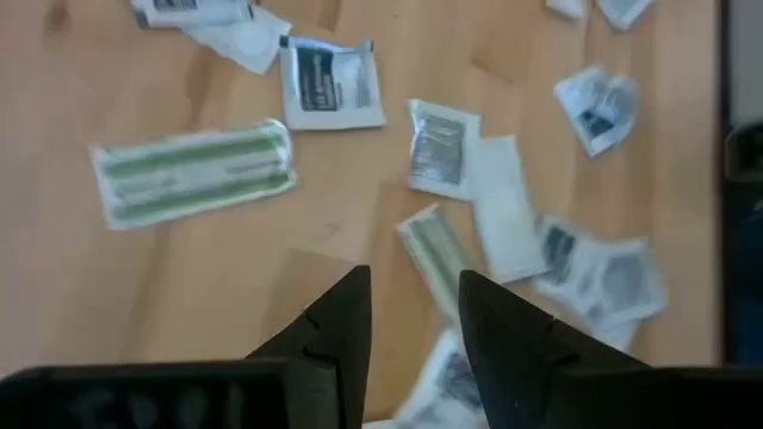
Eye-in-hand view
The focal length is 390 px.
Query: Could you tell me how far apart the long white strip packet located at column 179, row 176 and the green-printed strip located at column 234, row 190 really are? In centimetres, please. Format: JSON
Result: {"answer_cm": 2.6}
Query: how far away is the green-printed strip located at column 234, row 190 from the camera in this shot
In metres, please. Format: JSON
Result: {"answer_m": 0.197}
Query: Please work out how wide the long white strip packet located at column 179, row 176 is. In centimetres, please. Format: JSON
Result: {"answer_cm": 3.9}
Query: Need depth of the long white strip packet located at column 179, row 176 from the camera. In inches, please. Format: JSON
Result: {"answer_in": 7.5}
